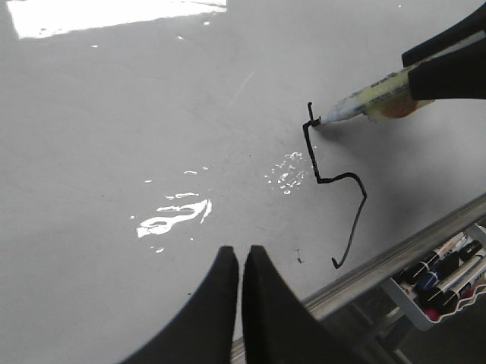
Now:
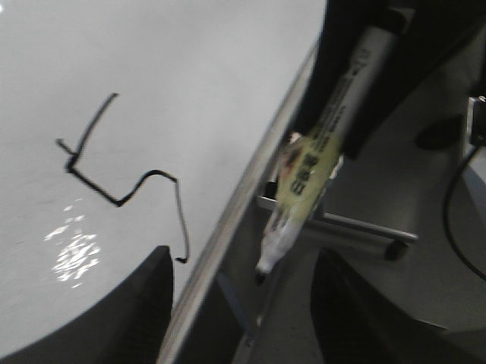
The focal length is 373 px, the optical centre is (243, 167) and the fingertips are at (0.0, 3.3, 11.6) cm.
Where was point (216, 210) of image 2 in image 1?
[380, 246]
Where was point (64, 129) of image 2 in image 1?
[318, 99]
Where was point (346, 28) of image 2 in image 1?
out of view
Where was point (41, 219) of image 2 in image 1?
[270, 150]
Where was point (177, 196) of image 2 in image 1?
[359, 209]
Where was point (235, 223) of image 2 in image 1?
[389, 270]
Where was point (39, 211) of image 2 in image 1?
[272, 143]
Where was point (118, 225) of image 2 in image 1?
[310, 196]
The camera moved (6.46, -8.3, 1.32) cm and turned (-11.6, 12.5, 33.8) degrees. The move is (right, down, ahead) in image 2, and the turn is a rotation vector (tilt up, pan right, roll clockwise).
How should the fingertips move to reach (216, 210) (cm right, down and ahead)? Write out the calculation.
Match in image 1: (380, 246)
Lens distortion: small
With the camera's turn undone = (380, 246) rotated by (11.6, -12.5, -33.8) degrees = (295, 110)
Shift in y = 110 − 210 = -100 px
Pixels from centre = 110 − 167 = -57 px
Depth = (focal length × move down − pixels from centre × move ahead) / shift = (373 × (-8.3) − (-57) × 1.32) / (-100) = (-3095.9 − (-75.24)) / (-100) = -3020.66 / (-100) = 30.2 cm
Right of the camera = (x − centre x) × depth / focal length = (216 − 243) × 30.2 / 373 = -2.2 cm
Down from the camera = (y − centre y) × depth / focal length = (210 − 167) × 30.2 / 373 = 3.5 cm
From the fingertips = (right, down, depth) − fingertips = (-2.2, 3.5, 30.2) − (0.0, 3.3, 11.6) = (-2.2, 0.2, 18.6) cm
Between the fingers? no
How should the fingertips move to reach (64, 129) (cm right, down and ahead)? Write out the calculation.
Match in image 1: (318, 99)
Lens distortion: small
With the camera's turn undone = (318, 99) rotated by (11.6, -12.5, -33.8) degrees = (166, 13)
Shift in y = 13 − 129 = -116 px
Pixels from centre = 13 − 167 = -154 px
Depth = (focal length × move down − pixels from centre × move ahead) / shift = (373 × (-8.3) − (-154) × 1.32) / (-116) = (-3095.9 − (-203.28)) / (-116) = -2892.62 / (-116) = 24.9 cm
Right of the camera = (x − centre x) × depth / focal length = (64 − 243) × 24.9 / 373 = -11.9 cm
Down from the camera = (y − centre y) × depth / focal length = (129 − 167) × 24.9 / 373 = -2.5 cm
From the fingertips = (right, down, depth) − fingertips = (-11.9, -2.5, 24.9) − (0.0, 3.3, 11.6) = (-11.9, -5.8, 13.3) cm
Between the fingers? no
